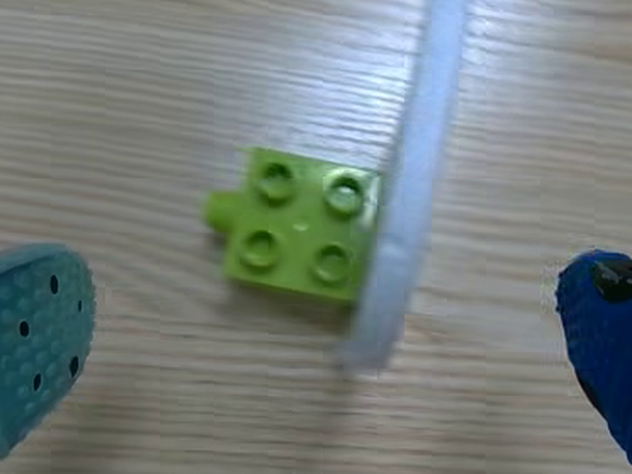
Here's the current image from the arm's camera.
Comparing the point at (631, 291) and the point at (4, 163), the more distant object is the point at (4, 163).
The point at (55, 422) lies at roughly 171 millimeters from the camera.
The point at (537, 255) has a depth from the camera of 180 millimeters.
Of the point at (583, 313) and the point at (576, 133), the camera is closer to the point at (583, 313).
